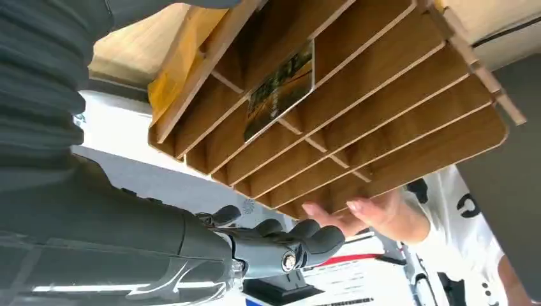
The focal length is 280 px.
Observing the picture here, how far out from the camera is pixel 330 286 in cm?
767.1
